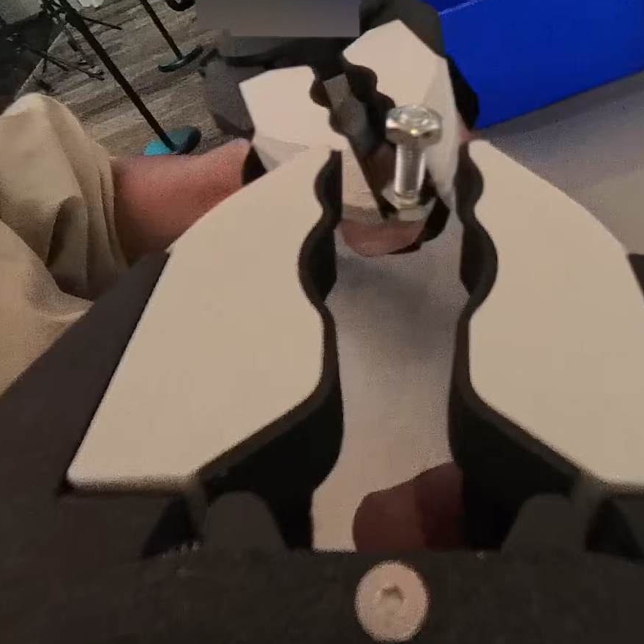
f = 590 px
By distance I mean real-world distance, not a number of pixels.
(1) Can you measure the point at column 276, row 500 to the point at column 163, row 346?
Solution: ~1.0 inches.
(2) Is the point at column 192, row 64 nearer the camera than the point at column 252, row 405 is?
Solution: No.
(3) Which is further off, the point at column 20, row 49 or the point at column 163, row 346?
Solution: The point at column 20, row 49.
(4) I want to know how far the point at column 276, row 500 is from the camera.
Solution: ~3.1 inches.
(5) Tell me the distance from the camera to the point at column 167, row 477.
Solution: ~2.8 inches.
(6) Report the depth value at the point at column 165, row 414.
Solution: ~3.0 inches.
